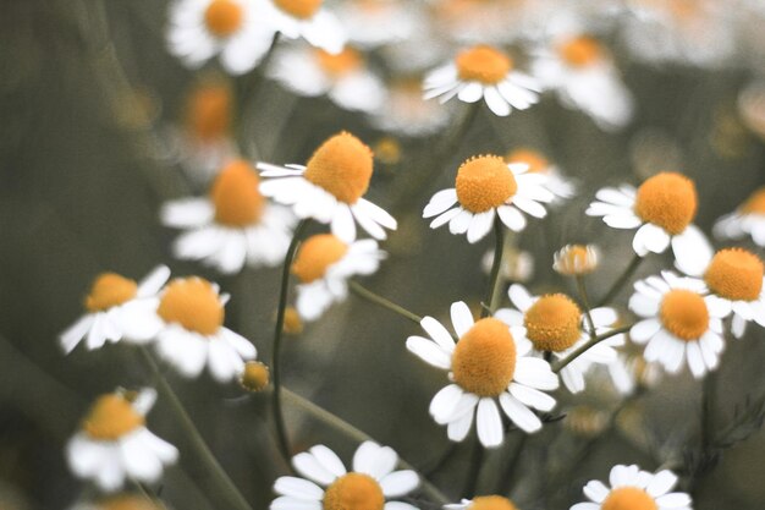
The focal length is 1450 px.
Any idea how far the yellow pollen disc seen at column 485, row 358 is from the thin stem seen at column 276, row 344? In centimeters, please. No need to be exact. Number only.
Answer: 3
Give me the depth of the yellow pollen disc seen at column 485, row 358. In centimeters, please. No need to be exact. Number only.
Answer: 18
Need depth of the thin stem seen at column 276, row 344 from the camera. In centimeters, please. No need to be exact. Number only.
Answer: 18
